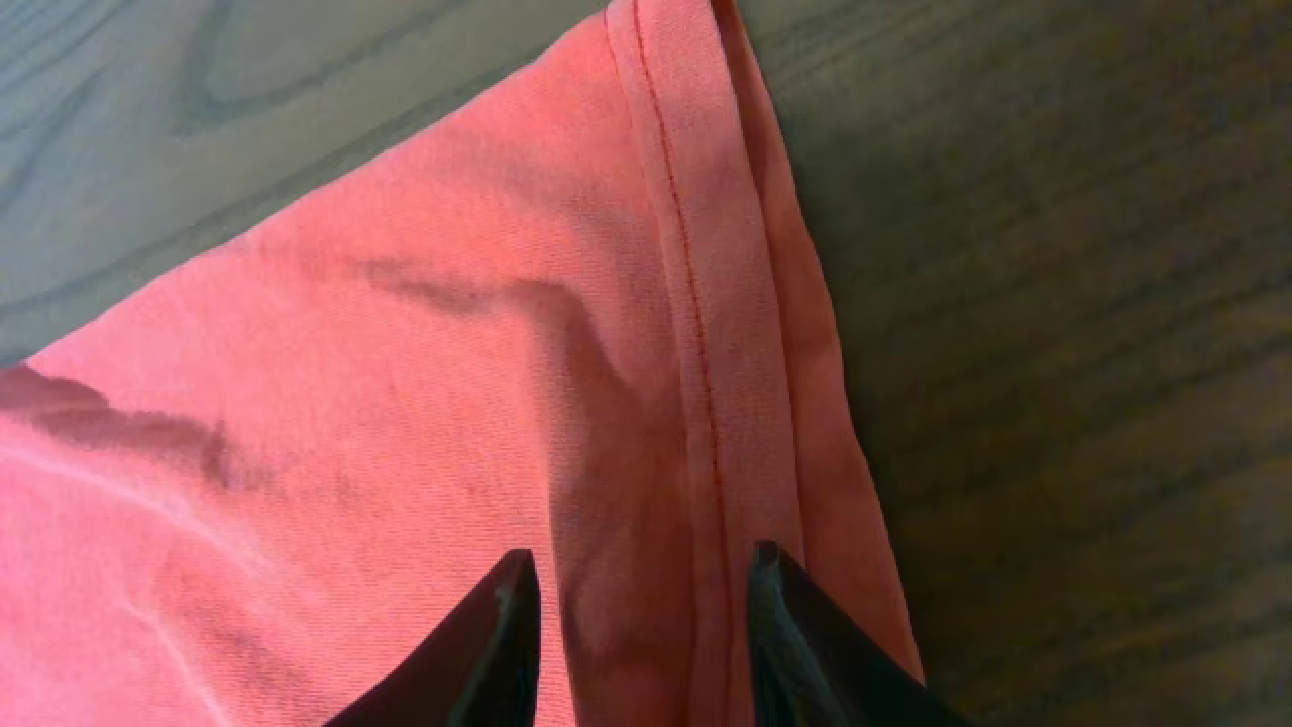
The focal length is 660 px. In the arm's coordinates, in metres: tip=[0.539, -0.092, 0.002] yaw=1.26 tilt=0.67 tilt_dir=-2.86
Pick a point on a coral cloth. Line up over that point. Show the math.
Coral cloth: at (499, 356)
Where the gripper would land: (661, 588)
Error right in the image ≈ -0.031 m
Error up in the image ≈ 0.037 m
Image right, in the arm's axes = (cos(yaw), sin(yaw)) = (cos(1.26), sin(1.26)) = (0.306, 0.952)
Image up, in the arm's axes = (-sin(yaw), cos(yaw)) = (-0.952, 0.306)
Move = error right × image right + error up × image up = -0.031 × (0.306, 0.952) + 0.037 × (-0.952, 0.306) = (-0.045, -0.018) m
New position = tip + move = (0.539, -0.092) + (-0.045, -0.018) = (0.494, -0.110) m
Distance to move = √((-0.045)² + (-0.018)²) = 0.048 m
Already lined up (within 0.02 m)? 0.048 ≥ 0.02, so no
